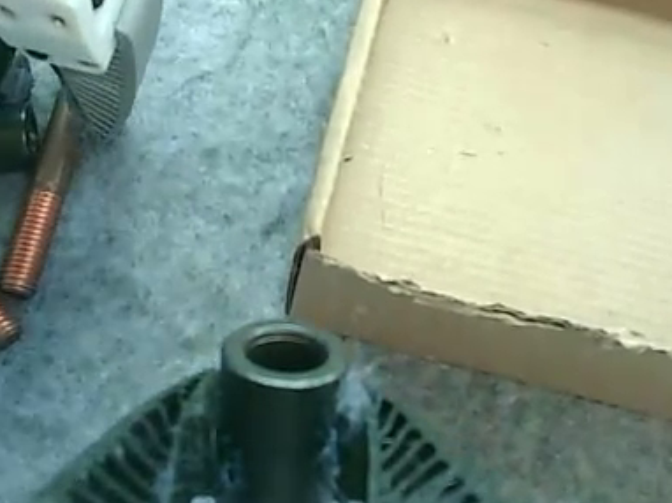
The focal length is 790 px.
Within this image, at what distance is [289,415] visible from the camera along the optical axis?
10.8 centimetres

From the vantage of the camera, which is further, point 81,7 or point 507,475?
point 507,475

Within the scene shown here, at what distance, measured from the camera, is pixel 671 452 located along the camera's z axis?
0.207 meters

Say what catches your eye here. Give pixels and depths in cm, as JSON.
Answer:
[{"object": "cardboard box", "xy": [530, 342], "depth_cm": 17.6}, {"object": "black sleeve", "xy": [278, 479], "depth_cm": 11.3}]

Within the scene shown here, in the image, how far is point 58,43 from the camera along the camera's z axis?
5.92 inches

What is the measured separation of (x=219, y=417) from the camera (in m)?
0.114

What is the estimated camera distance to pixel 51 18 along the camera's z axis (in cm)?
14.2

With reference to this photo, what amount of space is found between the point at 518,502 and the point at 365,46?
4.57 inches

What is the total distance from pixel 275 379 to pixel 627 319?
14.2cm

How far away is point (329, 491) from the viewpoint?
118mm

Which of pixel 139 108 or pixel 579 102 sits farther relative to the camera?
pixel 579 102

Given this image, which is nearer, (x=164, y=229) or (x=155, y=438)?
(x=155, y=438)

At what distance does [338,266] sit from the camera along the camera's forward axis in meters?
0.163

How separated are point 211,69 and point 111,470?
0.158m

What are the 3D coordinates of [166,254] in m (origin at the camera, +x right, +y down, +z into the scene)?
(-0.045, 0.001, 0.210)

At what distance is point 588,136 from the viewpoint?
0.794 feet

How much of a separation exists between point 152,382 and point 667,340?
0.453 ft

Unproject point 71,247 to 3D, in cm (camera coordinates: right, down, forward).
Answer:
(-6.9, -0.1, 20.7)
